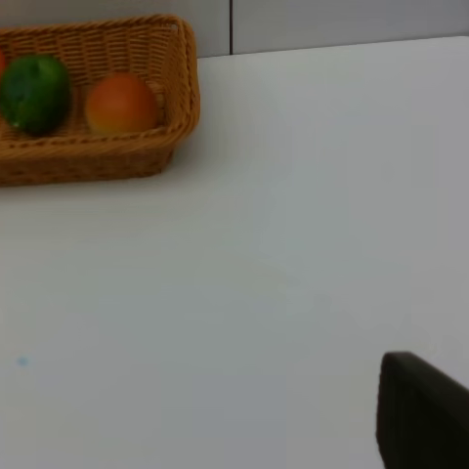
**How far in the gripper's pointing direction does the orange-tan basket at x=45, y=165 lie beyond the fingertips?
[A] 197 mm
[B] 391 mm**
B

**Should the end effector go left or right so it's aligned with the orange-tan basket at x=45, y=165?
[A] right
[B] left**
B

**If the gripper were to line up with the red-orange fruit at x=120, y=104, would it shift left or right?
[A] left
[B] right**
A

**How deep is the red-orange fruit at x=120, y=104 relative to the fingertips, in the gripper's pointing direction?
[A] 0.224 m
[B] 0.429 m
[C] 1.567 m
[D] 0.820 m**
B

